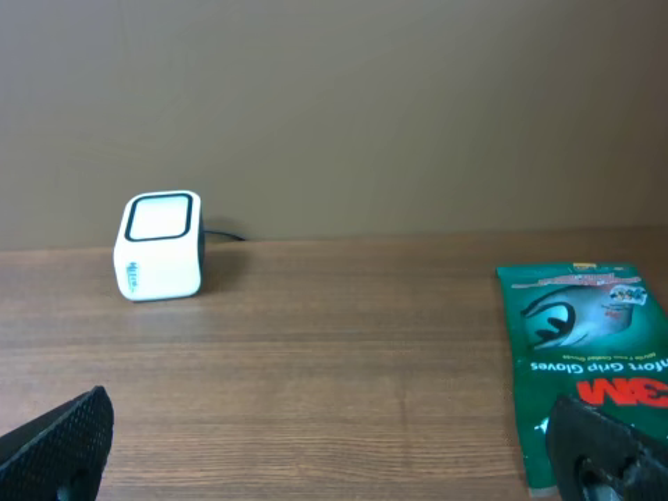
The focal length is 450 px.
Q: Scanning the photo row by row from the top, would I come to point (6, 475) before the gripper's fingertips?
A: No.
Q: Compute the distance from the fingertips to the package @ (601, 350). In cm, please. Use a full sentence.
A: The straight-line distance between the gripper tips and the package @ (601, 350) is 36.2 centimeters.
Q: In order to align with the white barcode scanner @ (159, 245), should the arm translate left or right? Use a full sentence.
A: To reach the white barcode scanner @ (159, 245), the hand has to go left.
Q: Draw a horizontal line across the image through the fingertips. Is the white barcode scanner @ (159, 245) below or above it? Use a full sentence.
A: In the image, the white barcode scanner @ (159, 245) is above the fingertips.
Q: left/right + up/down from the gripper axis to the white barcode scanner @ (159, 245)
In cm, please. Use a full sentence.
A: It's 18.8 centimeters left and 12.9 centimeters down in the gripper's frame.
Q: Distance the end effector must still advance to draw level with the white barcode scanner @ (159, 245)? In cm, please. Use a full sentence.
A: Along the gripper's pointing direction, the white barcode scanner @ (159, 245) lies ahead of the fingertips by 37.4 centimeters.
